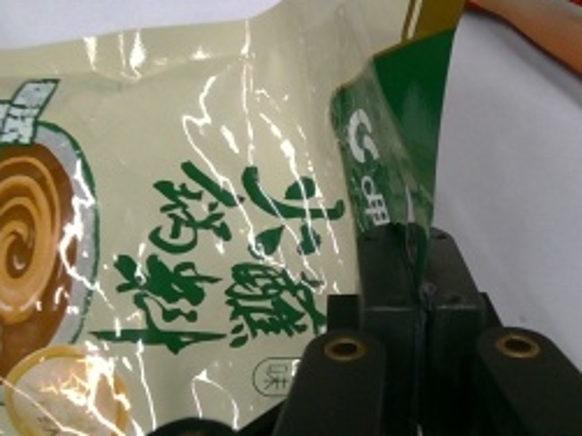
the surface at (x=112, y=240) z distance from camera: 14 cm
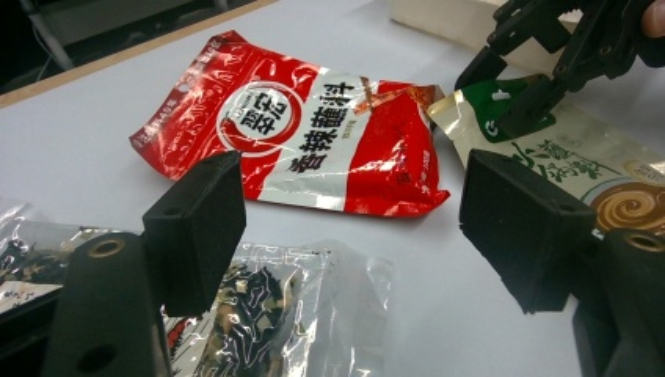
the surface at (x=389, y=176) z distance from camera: 21 cm
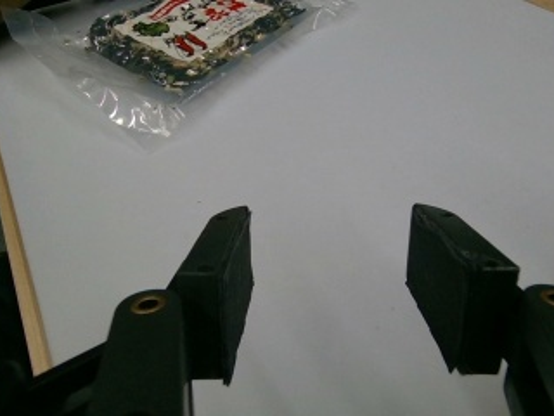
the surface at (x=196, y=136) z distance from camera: 28 cm
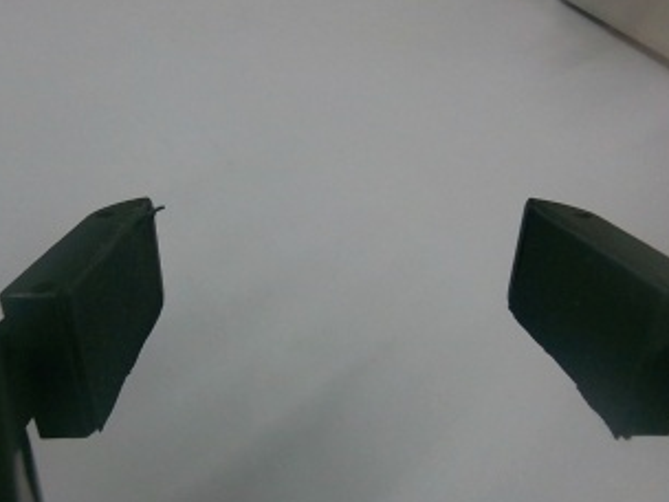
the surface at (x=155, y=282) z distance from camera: 10 cm
